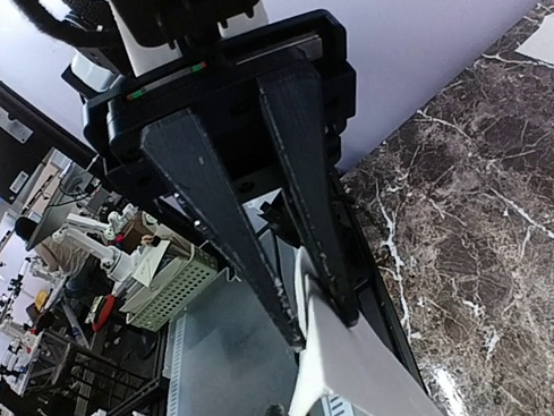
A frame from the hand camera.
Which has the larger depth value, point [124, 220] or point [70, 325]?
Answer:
Point [70, 325] is the farther one.
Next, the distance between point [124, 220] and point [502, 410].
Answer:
Estimated: 45.7 inches.
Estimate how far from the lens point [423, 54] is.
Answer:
The camera is 24.6 inches from point [423, 54].
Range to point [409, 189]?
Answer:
Roughly 21.4 inches.
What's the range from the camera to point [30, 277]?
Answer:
127.1 inches or so.
